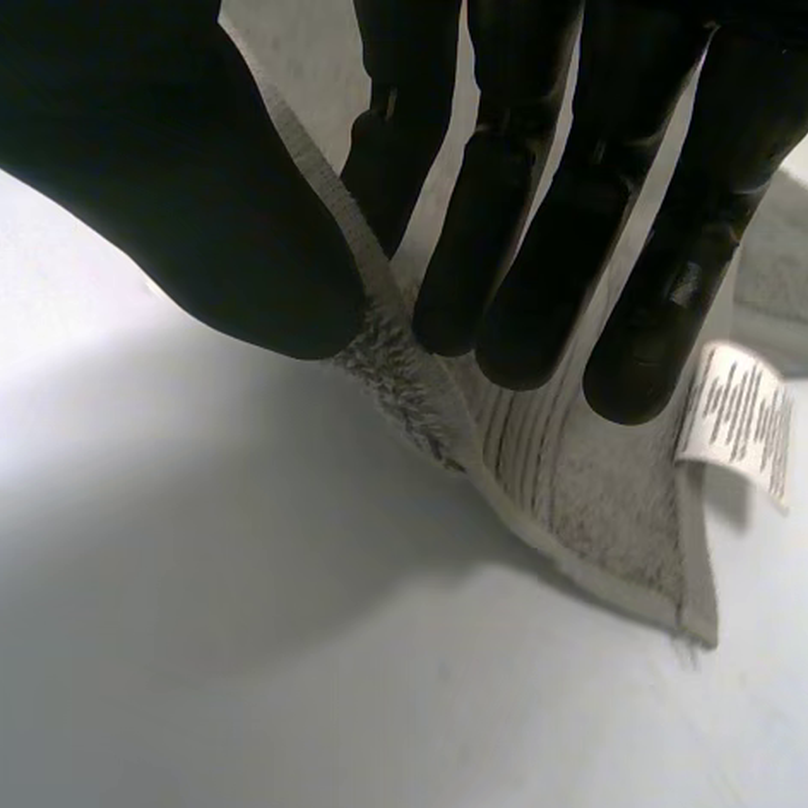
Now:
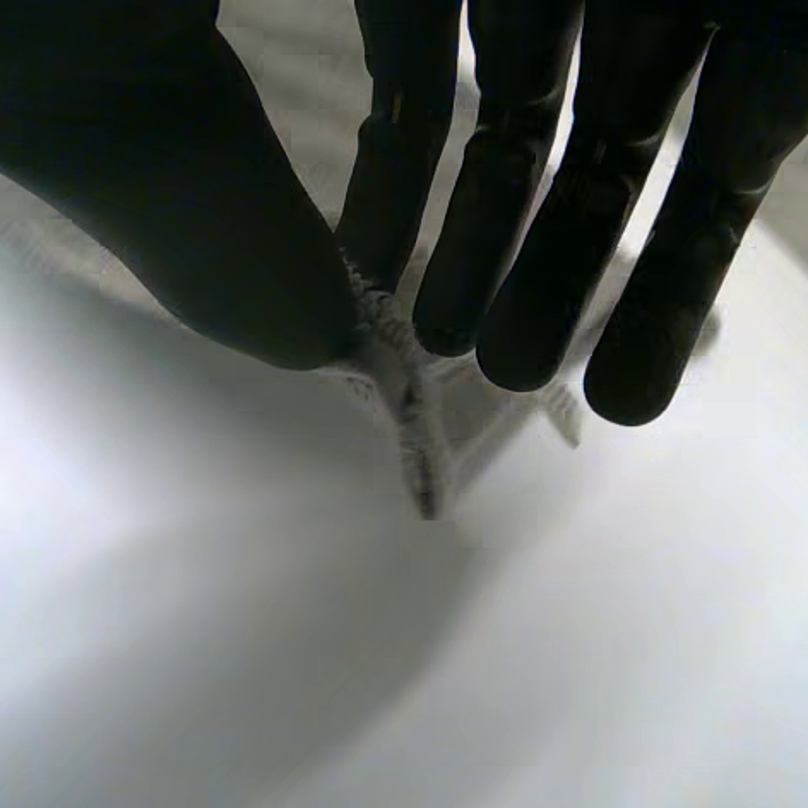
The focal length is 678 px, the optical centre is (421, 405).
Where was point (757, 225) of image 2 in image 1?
out of view
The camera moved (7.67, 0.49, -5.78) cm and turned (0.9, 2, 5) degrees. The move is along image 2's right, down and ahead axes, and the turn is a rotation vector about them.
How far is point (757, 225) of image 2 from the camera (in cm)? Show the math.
Match in image 1: out of view, so can't triangulate
Estimated depth: about 61.3 cm
